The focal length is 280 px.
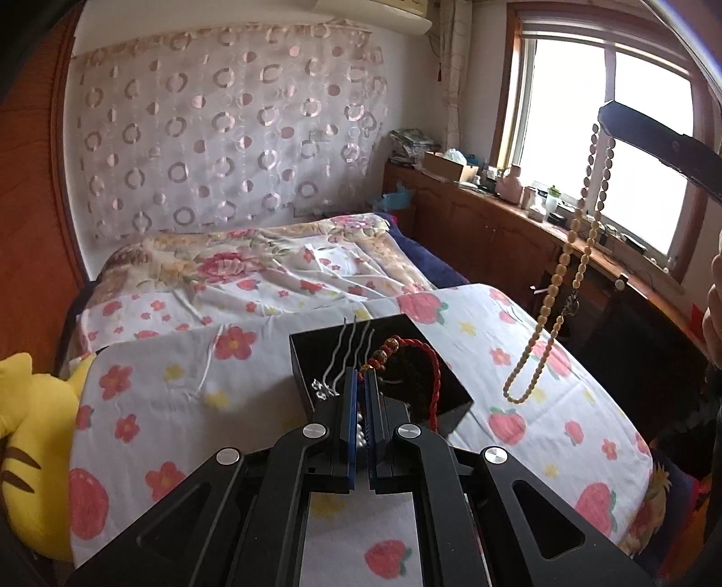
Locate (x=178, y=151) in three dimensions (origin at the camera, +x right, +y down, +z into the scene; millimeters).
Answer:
(-1176, -1007, 1297)

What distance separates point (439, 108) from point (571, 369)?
220.3 cm

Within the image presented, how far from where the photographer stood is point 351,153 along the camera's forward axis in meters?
1.863

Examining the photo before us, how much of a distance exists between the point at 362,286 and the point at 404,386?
25.38 inches

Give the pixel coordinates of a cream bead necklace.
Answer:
(560, 280)

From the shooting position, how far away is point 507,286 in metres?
1.380

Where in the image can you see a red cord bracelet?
[436,377]

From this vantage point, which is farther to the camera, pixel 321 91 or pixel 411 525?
pixel 321 91

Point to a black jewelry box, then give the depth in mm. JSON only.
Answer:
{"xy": [316, 357], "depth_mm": 265}

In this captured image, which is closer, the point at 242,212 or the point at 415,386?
the point at 415,386

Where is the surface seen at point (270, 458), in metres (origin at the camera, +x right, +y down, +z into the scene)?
(-0.024, 0.041, 0.065)

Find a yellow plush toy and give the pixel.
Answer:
[32,429]

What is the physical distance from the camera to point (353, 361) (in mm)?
272

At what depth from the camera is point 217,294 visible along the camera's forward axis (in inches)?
30.83

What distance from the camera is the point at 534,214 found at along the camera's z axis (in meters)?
1.212

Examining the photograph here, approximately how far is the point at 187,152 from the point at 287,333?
1769 millimetres

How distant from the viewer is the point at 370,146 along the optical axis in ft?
6.208

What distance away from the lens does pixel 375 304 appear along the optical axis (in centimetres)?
40.4

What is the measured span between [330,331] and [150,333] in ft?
2.127

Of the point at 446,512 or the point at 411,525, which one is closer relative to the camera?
the point at 446,512

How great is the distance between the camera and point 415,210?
188.9 centimetres
